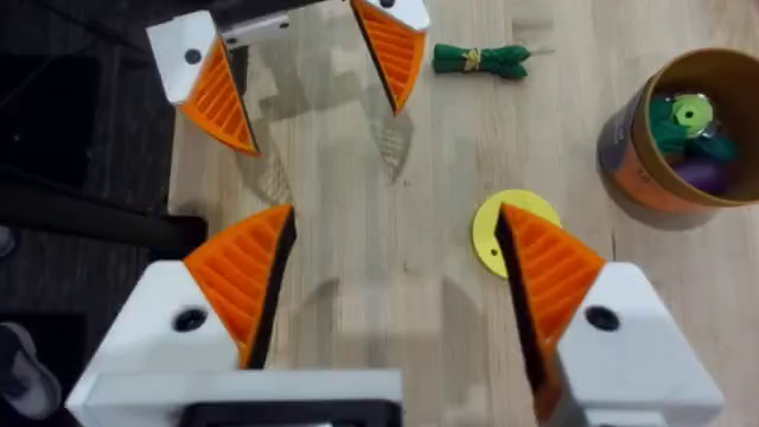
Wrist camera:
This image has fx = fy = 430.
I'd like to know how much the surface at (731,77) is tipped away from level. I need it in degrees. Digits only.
84
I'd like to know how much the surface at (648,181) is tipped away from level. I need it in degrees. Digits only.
83
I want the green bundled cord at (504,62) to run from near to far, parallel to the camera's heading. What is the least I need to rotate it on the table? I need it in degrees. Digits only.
90
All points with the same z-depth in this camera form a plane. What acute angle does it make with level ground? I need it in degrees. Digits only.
11
